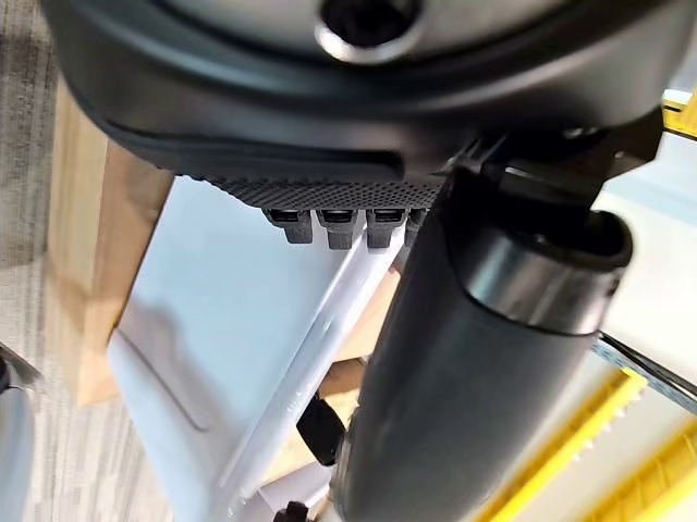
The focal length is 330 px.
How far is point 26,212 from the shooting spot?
1.634ft

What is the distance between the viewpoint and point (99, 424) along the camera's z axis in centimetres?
79.2

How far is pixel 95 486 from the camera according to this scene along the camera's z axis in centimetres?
88.3

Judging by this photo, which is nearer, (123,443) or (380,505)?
(380,505)

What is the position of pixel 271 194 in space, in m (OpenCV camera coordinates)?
(-0.024, -0.022, 0.090)

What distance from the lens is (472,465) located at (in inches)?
3.29

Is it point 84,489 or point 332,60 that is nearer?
point 332,60

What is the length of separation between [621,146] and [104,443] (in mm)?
1128

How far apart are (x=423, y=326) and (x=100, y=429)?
1032mm

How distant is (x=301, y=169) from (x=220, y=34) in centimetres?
2.5

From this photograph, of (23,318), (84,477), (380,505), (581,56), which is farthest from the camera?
(84,477)

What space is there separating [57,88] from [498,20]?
0.631 metres

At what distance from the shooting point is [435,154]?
6.1cm

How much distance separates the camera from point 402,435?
0.288 ft

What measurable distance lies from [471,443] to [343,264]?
121 millimetres

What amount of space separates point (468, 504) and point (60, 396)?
0.904m

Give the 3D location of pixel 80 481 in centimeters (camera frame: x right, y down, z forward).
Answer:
(-71.5, 52.7, 83.7)

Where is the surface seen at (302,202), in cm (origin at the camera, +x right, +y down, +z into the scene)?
(-1.8, -2.2, 9.9)

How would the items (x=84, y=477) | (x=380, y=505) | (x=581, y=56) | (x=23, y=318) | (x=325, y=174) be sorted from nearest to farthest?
1. (x=581, y=56)
2. (x=325, y=174)
3. (x=380, y=505)
4. (x=23, y=318)
5. (x=84, y=477)

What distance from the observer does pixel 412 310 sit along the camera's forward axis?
78 mm

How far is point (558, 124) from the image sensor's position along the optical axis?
0.173 ft

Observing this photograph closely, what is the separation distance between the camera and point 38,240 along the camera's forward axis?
524 mm
